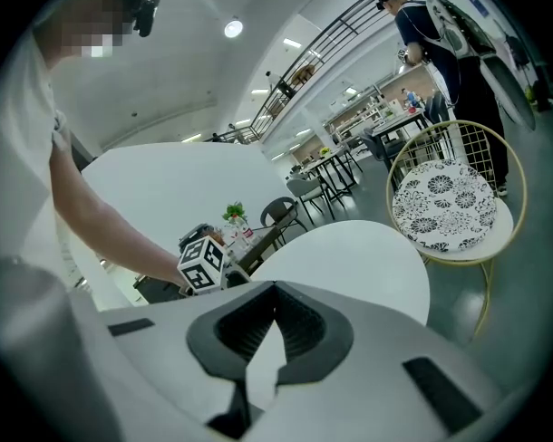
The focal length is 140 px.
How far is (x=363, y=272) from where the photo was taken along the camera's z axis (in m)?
0.237

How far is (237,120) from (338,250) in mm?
6780

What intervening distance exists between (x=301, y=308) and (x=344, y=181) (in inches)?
95.41

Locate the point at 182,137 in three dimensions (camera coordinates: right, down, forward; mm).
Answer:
(-4059, -3600, 4692)

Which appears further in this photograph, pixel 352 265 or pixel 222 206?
pixel 222 206

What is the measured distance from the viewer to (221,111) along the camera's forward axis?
4687 mm

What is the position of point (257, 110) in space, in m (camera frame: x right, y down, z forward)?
(-0.794, -4.677, 4.810)

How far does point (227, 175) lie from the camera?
2828 mm

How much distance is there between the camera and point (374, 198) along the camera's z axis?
5.287 ft

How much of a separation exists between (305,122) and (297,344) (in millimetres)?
5373

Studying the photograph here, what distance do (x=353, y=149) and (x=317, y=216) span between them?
2.977 metres

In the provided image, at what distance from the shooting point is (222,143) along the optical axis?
2961mm

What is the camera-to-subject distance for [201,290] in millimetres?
243

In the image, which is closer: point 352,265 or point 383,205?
point 352,265

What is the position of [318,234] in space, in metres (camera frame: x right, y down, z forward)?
(0.151, 0.048, 0.480)

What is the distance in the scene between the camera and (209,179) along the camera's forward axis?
2608 millimetres

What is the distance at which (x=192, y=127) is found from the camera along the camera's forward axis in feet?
15.125

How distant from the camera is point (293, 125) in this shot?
13.780ft

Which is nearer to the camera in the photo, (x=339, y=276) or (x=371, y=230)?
(x=339, y=276)

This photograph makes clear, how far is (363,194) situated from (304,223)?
110.2cm

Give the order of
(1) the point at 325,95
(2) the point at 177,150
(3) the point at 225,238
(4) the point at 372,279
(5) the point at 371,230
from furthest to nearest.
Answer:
1. (1) the point at 325,95
2. (2) the point at 177,150
3. (3) the point at 225,238
4. (5) the point at 371,230
5. (4) the point at 372,279

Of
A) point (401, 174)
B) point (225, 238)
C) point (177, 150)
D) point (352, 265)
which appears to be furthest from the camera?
point (177, 150)

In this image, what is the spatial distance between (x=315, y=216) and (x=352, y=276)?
2263mm
